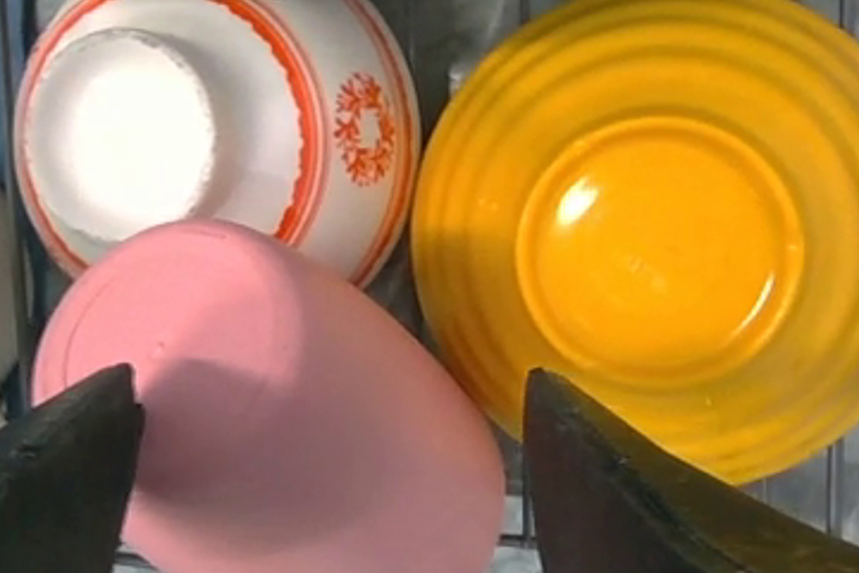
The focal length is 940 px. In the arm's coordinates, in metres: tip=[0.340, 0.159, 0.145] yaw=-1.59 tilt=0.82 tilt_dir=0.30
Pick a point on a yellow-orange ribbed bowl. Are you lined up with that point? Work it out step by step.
Yellow-orange ribbed bowl: at (657, 196)
Going straight down, the gripper lands at: (343, 382)
Error right in the image ≈ 0.047 m
Error up in the image ≈ 0.030 m
Image right, in the arm's axes = (cos(yaw), sin(yaw)) = (cos(-1.59), sin(-1.59)) = (-0.019, -1.000)
Image up, in the arm's axes = (-sin(yaw), cos(yaw)) = (1.000, -0.019)
Move = error right × image right + error up × image up = 0.047 × (-0.019, -1.000) + 0.030 × (1.000, -0.019) = (0.029, -0.048) m
Target = tip + move = (0.340, 0.159) + (0.029, -0.048) = (0.369, 0.111) m
Length of the move = √(0.029² + (-0.048)²) = 0.056 m
Lined up (within 0.02 m)? 0.056 ≥ 0.02, so no
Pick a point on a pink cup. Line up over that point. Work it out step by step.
Pink cup: at (318, 485)
Going straight down, the gripper lands at: (343, 382)
Error right in the image ≈ -0.007 m
Error up in the image ≈ -0.019 m
Image right, in the arm's axes = (cos(yaw), sin(yaw)) = (cos(-1.59), sin(-1.59)) = (-0.019, -1.000)
Image up, in the arm's axes = (-sin(yaw), cos(yaw)) = (1.000, -0.019)
Move = error right × image right + error up × image up = -0.007 × (-0.019, -1.000) + (-0.019) × (1.000, -0.019) = (-0.019, 0.007) m
Target = tip + move = (0.340, 0.159) + (-0.019, 0.007) = (0.321, 0.166) m
Length of the move = √((-0.019)² + 0.007²) = 0.02025 m
Lined up already (within 0.02 m)? 0.02025 ≥ 0.02, so no
